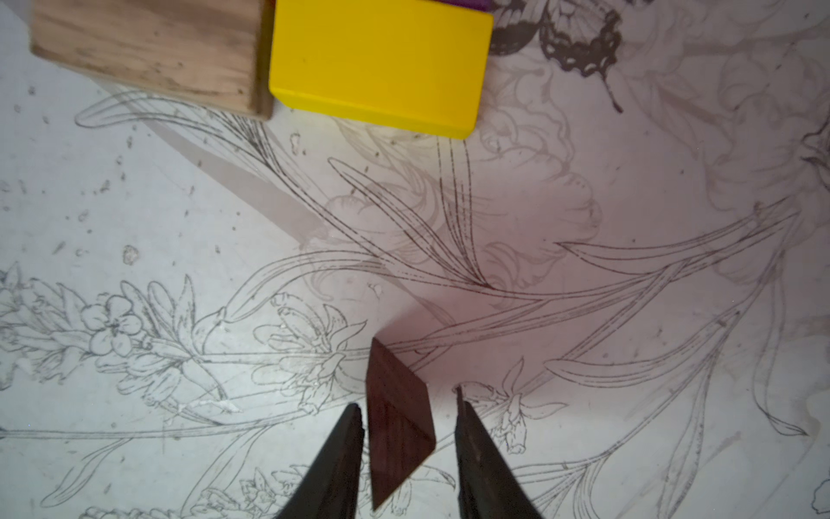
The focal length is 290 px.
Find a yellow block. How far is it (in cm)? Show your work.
Position in the image: (381, 62)
Edges: (273, 39), (483, 76)
Size in pixels = √((483 - 273)² + (76 - 39)²) = 213 px
Real size ≈ 6.0 cm
Depth = focal length × real size / size in pixels = 290 × 6.0 / 213 = 8.2 cm
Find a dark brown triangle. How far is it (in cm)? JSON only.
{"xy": [402, 431], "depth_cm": 8.7}
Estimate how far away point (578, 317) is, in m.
0.115
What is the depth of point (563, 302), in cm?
11.3
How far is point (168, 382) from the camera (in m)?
0.112
